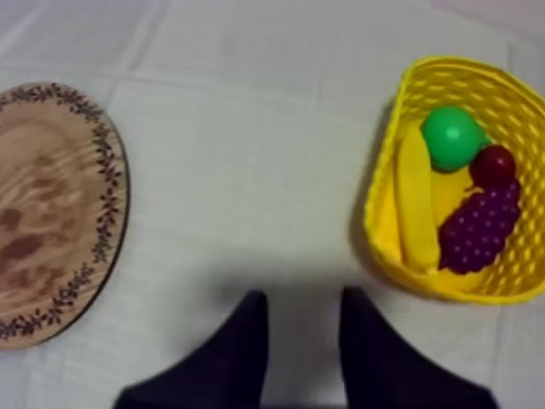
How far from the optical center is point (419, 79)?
1.187 feet

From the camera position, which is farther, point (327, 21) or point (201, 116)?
point (327, 21)

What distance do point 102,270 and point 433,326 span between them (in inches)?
12.60

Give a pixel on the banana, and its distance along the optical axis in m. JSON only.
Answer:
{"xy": [416, 200], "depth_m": 0.373}

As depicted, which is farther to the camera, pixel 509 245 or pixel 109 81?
pixel 109 81

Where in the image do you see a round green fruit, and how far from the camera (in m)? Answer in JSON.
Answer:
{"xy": [454, 136], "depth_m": 0.372}

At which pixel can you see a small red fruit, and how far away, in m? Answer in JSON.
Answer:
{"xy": [494, 163], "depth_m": 0.372}

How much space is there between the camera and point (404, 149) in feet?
1.235

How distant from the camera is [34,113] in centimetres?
43.2

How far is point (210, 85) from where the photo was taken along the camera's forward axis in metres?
0.443

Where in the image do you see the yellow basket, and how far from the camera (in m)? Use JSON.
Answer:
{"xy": [472, 67], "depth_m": 0.343}

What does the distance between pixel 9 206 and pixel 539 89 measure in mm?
651

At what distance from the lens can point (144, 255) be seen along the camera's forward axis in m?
0.394

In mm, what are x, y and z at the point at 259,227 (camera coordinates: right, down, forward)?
(-12, 22, 401)

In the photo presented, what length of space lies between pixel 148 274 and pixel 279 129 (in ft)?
0.635

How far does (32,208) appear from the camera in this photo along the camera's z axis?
405 millimetres

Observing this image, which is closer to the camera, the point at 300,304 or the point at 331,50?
the point at 300,304

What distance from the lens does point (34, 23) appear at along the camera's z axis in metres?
0.476

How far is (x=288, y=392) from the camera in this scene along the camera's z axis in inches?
14.06

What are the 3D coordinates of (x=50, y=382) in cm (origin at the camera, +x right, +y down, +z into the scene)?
(-22.7, 17.5, 35.6)

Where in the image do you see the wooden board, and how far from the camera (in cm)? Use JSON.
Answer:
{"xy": [24, 212], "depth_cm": 40.4}

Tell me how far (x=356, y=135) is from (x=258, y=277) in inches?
6.90

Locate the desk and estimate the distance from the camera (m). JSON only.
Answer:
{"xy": [249, 143], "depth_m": 0.425}
